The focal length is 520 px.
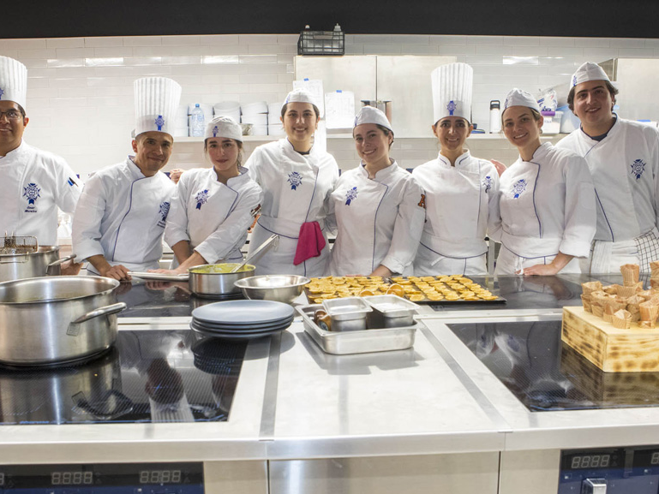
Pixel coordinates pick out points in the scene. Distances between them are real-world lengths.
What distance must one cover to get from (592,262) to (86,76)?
15.1 ft

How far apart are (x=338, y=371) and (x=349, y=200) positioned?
1.95m

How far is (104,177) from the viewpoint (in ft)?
8.69

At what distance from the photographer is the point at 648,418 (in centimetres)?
89

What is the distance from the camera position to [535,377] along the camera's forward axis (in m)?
1.05

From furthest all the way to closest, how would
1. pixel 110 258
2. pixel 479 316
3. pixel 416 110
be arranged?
pixel 416 110 → pixel 110 258 → pixel 479 316

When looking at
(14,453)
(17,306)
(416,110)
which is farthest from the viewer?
(416,110)

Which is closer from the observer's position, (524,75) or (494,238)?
(494,238)

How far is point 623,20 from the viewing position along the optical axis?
5.01m

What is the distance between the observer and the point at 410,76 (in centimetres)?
454

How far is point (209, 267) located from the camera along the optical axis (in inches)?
73.9

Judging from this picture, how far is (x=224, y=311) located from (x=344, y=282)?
603 mm

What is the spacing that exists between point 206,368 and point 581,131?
8.53ft

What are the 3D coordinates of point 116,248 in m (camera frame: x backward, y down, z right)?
(-2.67, 0.01, -1.10)

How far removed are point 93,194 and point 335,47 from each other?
2714 millimetres

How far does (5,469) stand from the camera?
0.87 metres

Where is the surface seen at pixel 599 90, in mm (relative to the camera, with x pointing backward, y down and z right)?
(-2707, -829, 1427)

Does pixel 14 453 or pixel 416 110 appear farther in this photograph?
pixel 416 110

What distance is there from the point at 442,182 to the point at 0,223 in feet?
8.29

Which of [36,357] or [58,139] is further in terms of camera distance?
[58,139]

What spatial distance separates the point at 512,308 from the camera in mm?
1588

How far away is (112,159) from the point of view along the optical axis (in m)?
4.98

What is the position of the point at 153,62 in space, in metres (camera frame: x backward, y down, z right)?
(-4.90, -1.75, -1.66)
